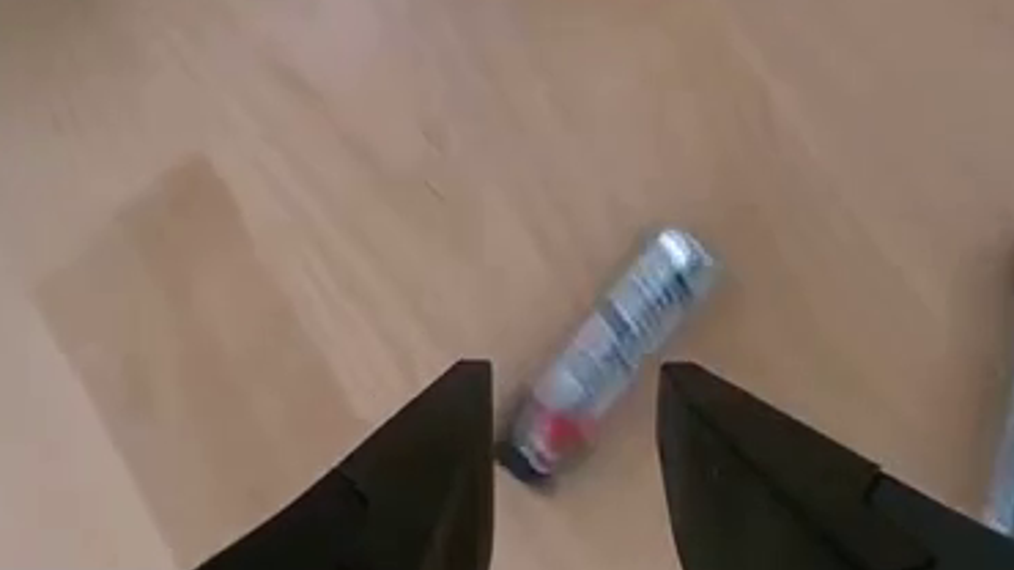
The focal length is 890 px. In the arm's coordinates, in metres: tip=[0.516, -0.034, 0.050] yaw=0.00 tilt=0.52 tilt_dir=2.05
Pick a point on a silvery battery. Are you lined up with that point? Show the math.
Silvery battery: pixel (661, 286)
Spot straight below the gripper: (641, 380)
Offset right in the image ~ 0.005 m
Offset up in the image ~ 0.016 m
Image right, in the arm's axes = (cos(yaw), sin(yaw)) = (cos(0.00), sin(0.00)) = (1.000, 0.000)
Image up, in the arm's axes = (-sin(yaw), cos(yaw)) = (0.000, 1.000)
Move = offset right * image right + offset up * image up = 0.005 * (1.000, 0.000) + 0.016 * (0.000, 1.000) = (0.005, 0.016) m
Target = tip + move = (0.516, -0.034) + (0.005, 0.016) = (0.521, -0.018) m
Length of the move = sqrt(0.005**2 + 0.016**2) = 0.017 m
Lined up (within 0.02 m)? 0.017 < 0.02, so yes
